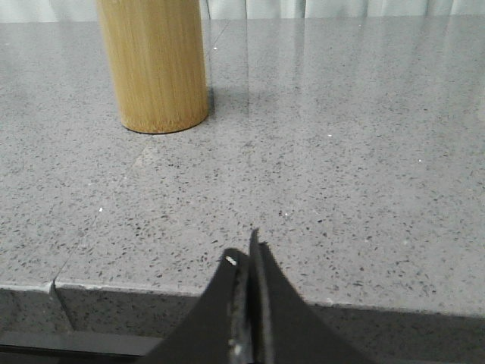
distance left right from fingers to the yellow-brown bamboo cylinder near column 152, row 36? left 0.069 meters
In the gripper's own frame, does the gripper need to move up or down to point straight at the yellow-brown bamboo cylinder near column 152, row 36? up
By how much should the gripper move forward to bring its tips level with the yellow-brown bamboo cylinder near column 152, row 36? 0.195 meters
